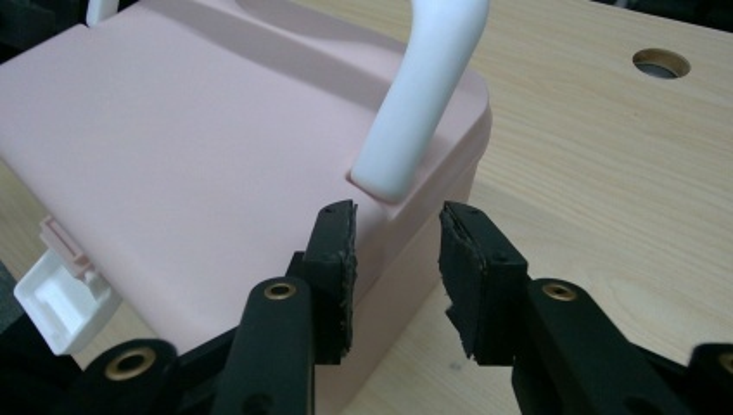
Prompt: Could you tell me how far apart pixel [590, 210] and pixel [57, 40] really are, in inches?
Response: I'd say 14 inches.

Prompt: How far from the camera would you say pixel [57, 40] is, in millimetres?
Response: 191 millimetres.

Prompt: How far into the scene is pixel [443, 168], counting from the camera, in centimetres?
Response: Roughly 12 centimetres from the viewpoint.

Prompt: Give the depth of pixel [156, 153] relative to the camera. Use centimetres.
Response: Around 13 centimetres.

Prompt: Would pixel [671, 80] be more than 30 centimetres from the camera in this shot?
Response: Yes

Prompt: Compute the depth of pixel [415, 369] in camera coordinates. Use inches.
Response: The depth is 9 inches.

